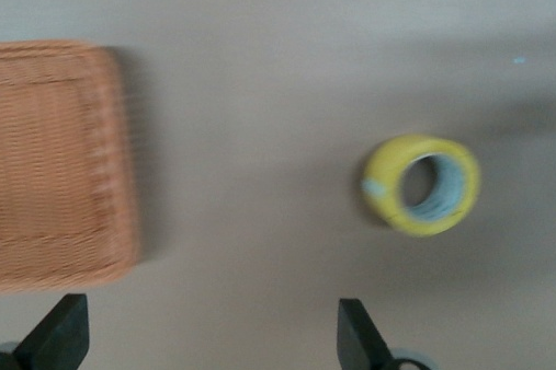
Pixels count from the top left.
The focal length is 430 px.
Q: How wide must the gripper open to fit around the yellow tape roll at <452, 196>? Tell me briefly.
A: 4.9 inches wide.
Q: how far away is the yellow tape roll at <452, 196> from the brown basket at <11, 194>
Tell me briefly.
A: Roughly 19.5 inches in a straight line.
